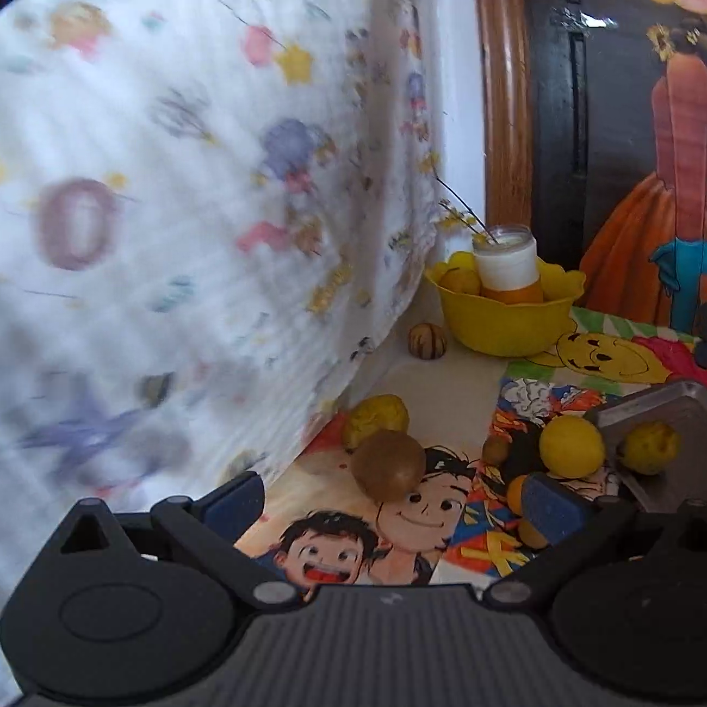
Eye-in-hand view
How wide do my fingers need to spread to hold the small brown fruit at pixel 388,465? 0.061 meters
